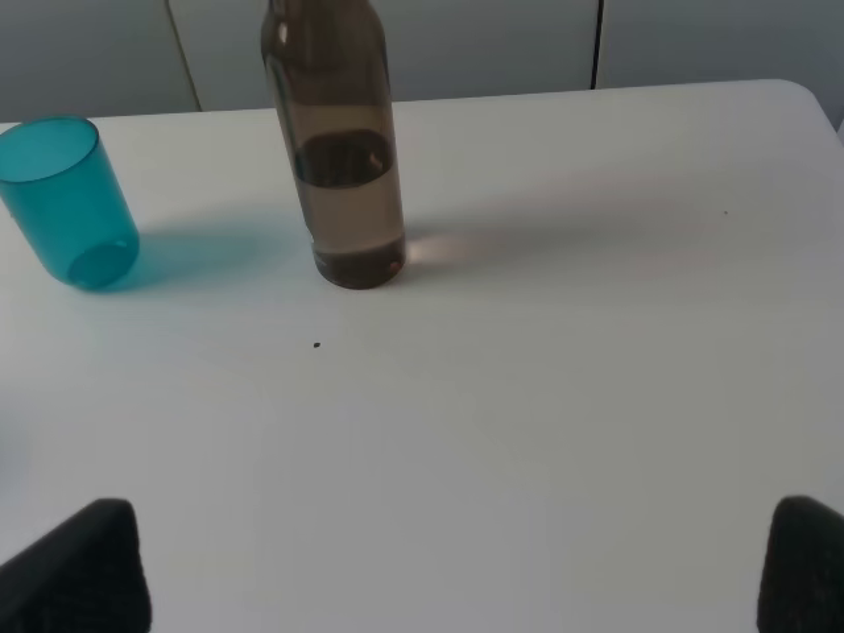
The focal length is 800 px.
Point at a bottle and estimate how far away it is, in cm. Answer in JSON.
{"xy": [323, 46], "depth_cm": 34.5}
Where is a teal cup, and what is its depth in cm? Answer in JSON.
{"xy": [60, 190], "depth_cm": 42.9}
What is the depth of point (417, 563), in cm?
34.5
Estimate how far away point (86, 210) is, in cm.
44.7
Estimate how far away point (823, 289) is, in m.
0.444
